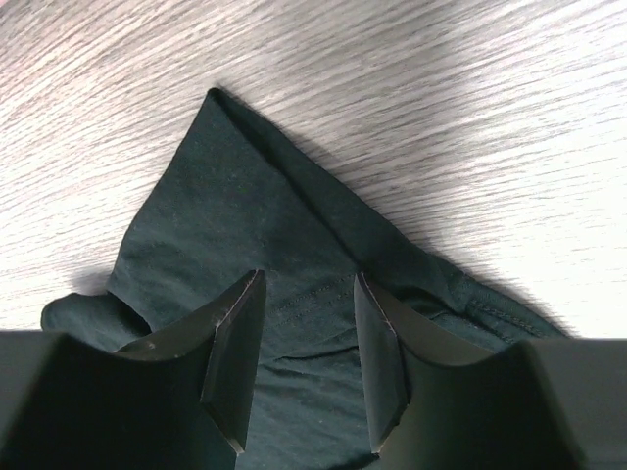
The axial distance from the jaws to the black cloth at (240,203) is 24 mm.
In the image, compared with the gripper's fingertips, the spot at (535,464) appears lower.
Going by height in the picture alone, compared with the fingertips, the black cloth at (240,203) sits higher.
